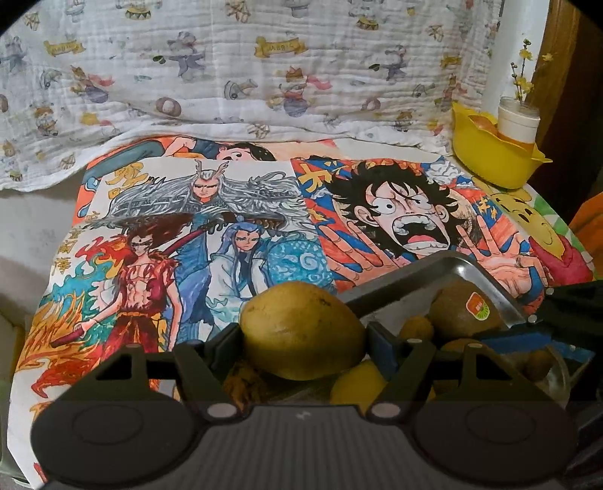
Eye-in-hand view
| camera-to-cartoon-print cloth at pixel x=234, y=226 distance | 26.1 cm |
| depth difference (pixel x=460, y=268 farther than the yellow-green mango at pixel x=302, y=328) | 12.6 cm |
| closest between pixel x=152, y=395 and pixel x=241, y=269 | Pixel x=152, y=395 |
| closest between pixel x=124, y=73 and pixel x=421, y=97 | Pixel x=124, y=73 |
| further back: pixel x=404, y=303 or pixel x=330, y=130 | Pixel x=330, y=130 |
